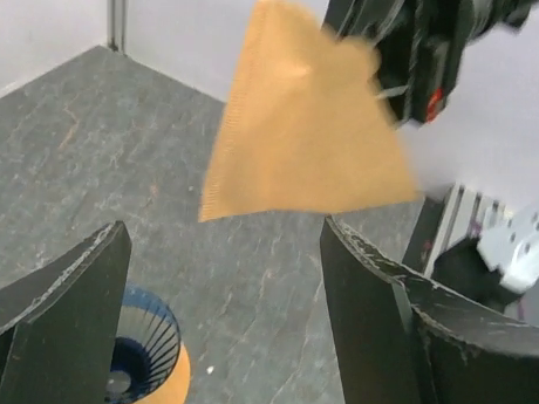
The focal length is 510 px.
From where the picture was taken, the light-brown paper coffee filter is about 0.235 metres away.
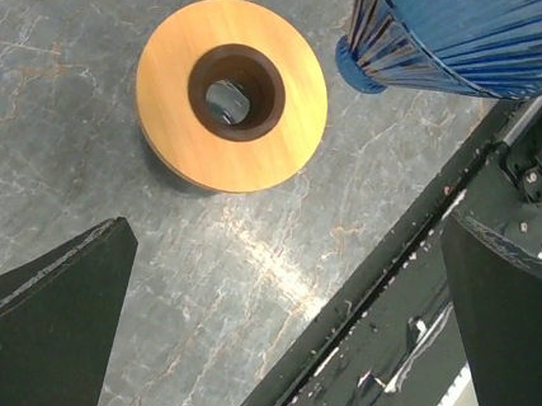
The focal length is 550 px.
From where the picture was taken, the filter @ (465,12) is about 0.224 metres away.
